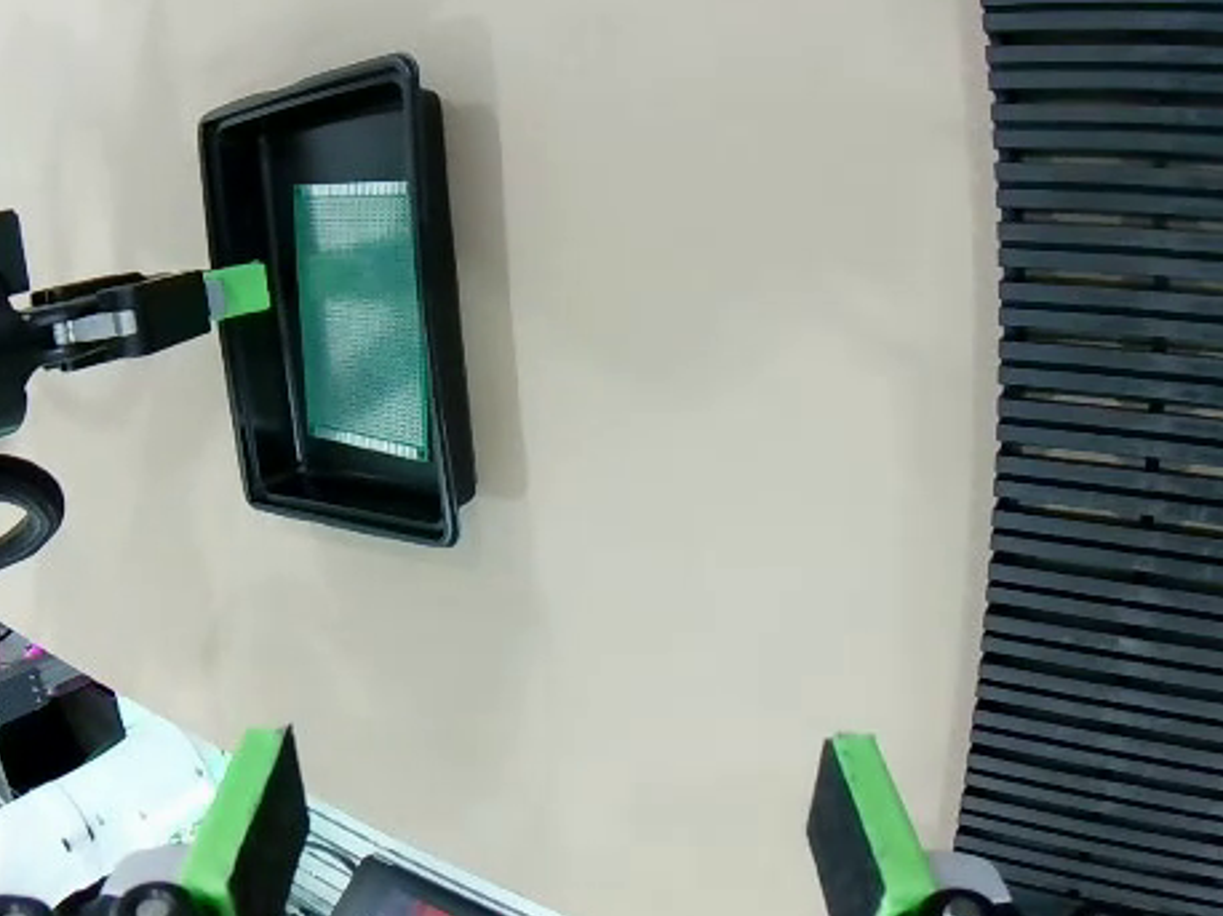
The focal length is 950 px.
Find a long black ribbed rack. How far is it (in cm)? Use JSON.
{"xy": [1189, 722], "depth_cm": 22.2}
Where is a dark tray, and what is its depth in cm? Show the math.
Pixel: (321, 169)
Edge pixels: (316, 78), (358, 530)
Size in pixels = √((358 - 316)² + (530 - 78)²) = 454 px
Actual size ≈ 19.2 cm
Depth = focal length · actual size / size in pixels = 950 · 19.2 / 454 = 40.2 cm
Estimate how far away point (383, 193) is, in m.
0.385
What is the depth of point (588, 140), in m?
0.320
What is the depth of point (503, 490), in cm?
38.9
